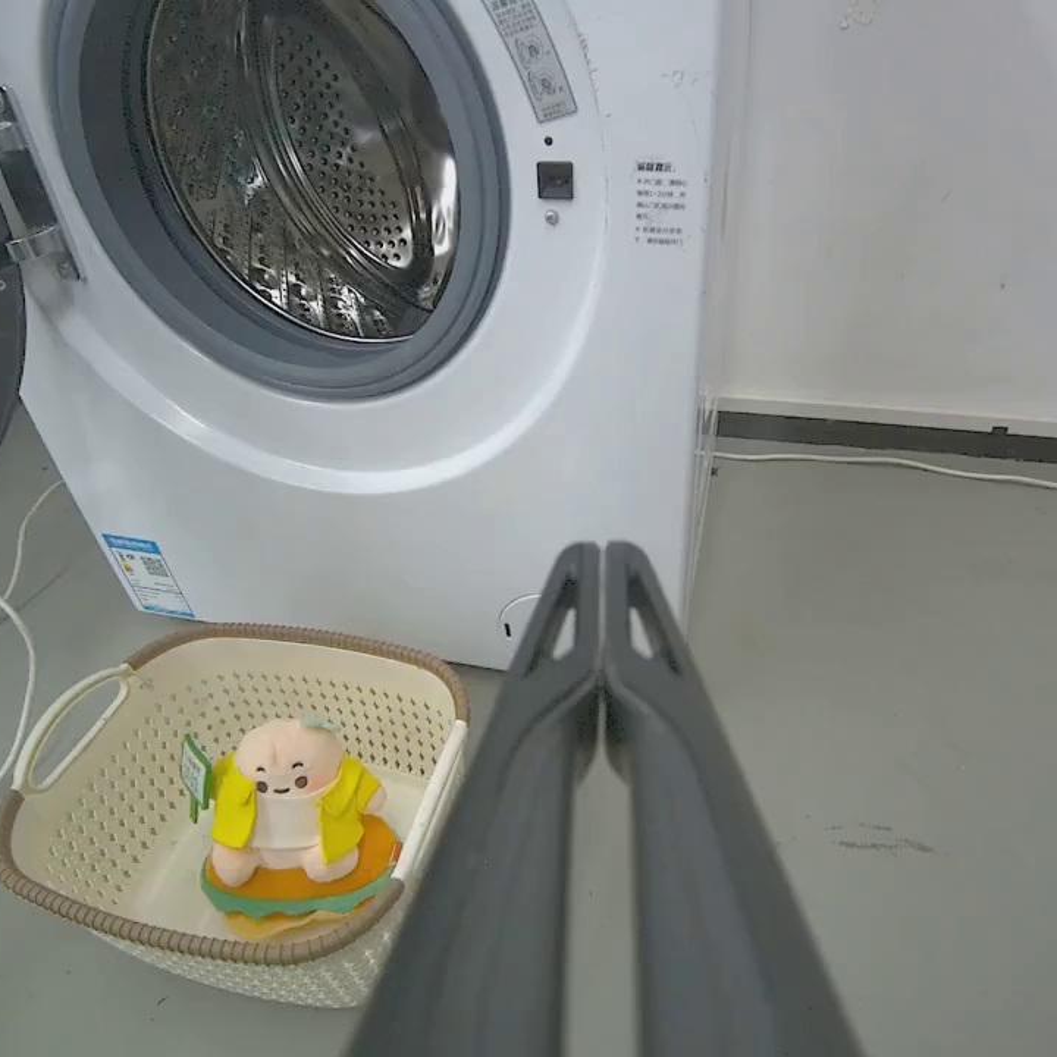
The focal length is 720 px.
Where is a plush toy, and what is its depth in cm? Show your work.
Position in the image: (298, 790)
Endpoints: (216, 803), (382, 803)
Apparent span = 382 - 216 = 166 px
Physical span ≈ 11.3 cm
Distance = focal length × physical span / apparent span = 720 × 11.3 / 166 = 49.0 cm
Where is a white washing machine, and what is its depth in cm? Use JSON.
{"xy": [311, 232], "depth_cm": 85.5}
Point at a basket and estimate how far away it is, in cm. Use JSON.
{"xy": [96, 838], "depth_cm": 53.4}
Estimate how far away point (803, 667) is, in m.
0.741
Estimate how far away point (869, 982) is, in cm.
50.5
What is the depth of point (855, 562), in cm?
86.9
